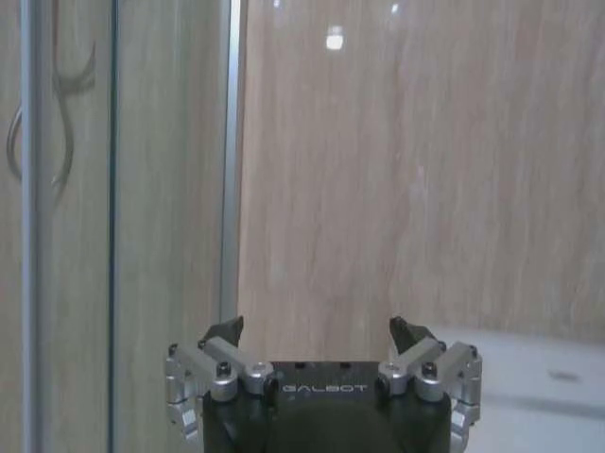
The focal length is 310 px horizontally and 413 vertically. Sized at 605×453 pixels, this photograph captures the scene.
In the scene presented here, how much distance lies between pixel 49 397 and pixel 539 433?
1.797 ft

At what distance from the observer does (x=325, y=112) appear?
29.23 inches

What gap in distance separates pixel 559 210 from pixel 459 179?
0.743ft

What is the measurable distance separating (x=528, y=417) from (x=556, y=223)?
0.46 metres

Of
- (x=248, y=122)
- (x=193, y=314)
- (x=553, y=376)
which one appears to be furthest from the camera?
(x=248, y=122)

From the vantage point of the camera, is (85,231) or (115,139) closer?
(115,139)

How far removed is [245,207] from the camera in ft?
2.50

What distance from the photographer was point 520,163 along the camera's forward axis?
706mm

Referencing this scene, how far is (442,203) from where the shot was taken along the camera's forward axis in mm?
725

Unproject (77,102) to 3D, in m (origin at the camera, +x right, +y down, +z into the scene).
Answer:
(-0.585, -0.247, 0.799)

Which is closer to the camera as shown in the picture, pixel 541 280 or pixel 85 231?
pixel 541 280

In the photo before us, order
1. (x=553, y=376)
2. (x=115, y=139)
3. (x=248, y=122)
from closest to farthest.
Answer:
(x=115, y=139)
(x=553, y=376)
(x=248, y=122)

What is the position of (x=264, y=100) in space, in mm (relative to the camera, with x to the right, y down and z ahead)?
(-97, -236, 754)

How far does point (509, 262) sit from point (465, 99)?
0.994 ft

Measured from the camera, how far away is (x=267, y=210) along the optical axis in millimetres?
758

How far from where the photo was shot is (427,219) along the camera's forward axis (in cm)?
72.8

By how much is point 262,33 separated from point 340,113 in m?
0.24

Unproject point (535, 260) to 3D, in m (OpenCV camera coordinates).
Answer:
(0.536, 0.052, 0.709)

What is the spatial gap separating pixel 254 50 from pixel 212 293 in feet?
1.49

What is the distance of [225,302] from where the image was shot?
30.35 inches

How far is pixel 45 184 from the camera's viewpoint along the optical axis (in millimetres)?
291

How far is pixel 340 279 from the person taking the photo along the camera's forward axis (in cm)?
74.6
